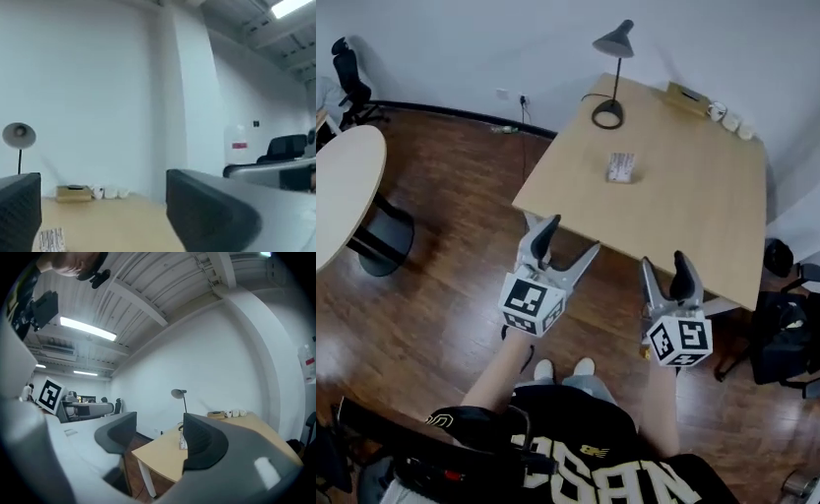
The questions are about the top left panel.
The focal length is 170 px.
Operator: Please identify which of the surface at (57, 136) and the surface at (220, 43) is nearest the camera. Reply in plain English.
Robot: I'd say the surface at (57, 136).
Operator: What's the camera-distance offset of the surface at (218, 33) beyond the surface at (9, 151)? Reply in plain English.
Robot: That's about 4.4 feet.
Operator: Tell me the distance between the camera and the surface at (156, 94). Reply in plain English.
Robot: It's about 5.2 feet away.
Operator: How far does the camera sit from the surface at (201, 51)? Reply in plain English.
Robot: Depth: 5.5 feet.
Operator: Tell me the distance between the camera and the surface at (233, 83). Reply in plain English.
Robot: It's 7.9 feet away.
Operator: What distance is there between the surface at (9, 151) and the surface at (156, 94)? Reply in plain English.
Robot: About 4.2 feet, straight-line.
